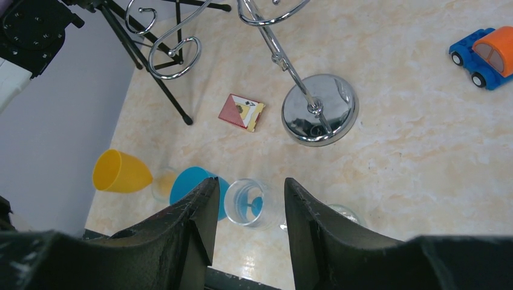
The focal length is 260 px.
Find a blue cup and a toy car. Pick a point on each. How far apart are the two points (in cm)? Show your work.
Blue cup: pixel (195, 174), depth ≈ 40.3 cm
Toy car: pixel (481, 52), depth ≈ 37.2 cm
Difference across the image ≈ 45.5 cm
Depth difference = 40.3 - 37.2 = 3.1 cm
Total distance = sqrt(difference across the image^2 + depth difference^2) = sqrt(45.5^2 + 3.1^2) = 45.6 cm
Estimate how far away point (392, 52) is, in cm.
47.9
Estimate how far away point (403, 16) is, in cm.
49.2
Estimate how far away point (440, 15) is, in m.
0.460
